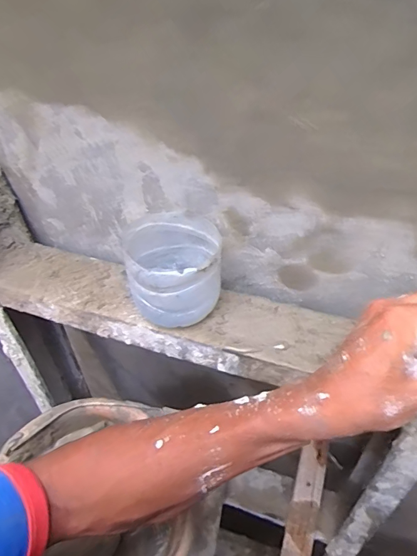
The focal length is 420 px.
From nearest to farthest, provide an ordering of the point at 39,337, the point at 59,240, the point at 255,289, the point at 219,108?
1. the point at 219,108
2. the point at 255,289
3. the point at 59,240
4. the point at 39,337

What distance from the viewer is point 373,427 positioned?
27.0cm

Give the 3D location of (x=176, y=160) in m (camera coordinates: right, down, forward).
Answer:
(-0.027, -0.099, 0.355)

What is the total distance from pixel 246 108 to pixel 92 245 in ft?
0.92

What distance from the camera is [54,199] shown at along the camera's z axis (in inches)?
18.17

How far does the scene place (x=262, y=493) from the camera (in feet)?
2.25

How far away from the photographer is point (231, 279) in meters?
0.46

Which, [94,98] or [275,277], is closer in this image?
[94,98]

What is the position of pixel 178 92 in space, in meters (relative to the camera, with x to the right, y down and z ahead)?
(-0.021, -0.129, 0.295)

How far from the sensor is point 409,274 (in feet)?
1.21

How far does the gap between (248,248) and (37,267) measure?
0.24 meters

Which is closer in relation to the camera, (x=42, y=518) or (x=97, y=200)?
(x=42, y=518)

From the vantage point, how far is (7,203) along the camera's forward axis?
1.593ft

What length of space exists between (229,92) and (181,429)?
0.25m

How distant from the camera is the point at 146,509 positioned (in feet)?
1.07

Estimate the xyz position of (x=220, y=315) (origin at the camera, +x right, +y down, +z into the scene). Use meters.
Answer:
(0.012, 0.037, 0.419)

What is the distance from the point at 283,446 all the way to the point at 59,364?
50.2 cm

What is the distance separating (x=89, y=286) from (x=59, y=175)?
118mm

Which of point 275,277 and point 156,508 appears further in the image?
point 275,277

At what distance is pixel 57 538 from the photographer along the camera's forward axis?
335mm

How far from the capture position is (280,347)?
390mm

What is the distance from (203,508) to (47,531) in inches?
14.28

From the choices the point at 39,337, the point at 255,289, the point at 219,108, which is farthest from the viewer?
the point at 39,337
